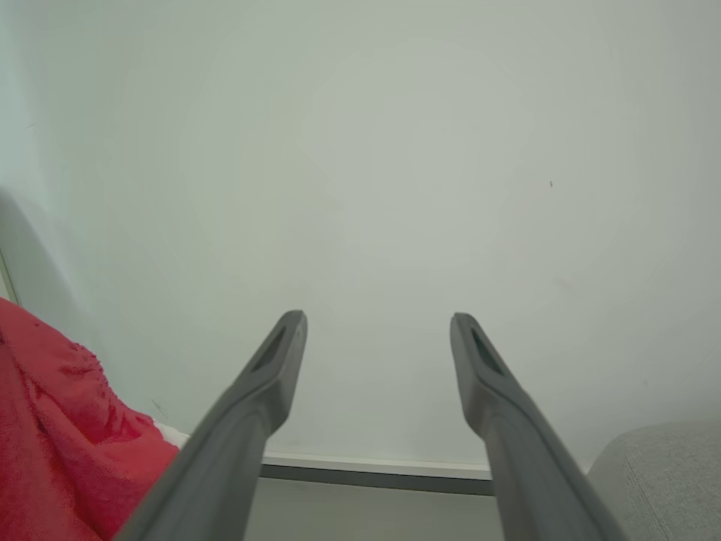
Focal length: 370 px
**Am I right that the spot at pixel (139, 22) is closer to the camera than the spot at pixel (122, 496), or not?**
No

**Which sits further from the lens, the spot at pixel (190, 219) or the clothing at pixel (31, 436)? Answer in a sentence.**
Out of the clothing at pixel (31, 436) and the spot at pixel (190, 219), the one further from the camera is the spot at pixel (190, 219).

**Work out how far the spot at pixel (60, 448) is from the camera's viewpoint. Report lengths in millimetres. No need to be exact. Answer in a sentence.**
From the viewpoint of this photo, the spot at pixel (60, 448) is 203 mm away.

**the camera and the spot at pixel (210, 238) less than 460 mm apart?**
No

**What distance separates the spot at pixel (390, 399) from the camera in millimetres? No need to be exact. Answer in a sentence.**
Along the camera's viewing axis, the spot at pixel (390, 399) is 700 mm out.

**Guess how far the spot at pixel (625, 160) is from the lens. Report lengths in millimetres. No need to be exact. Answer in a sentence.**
The distance between the lens and the spot at pixel (625, 160) is 502 mm.

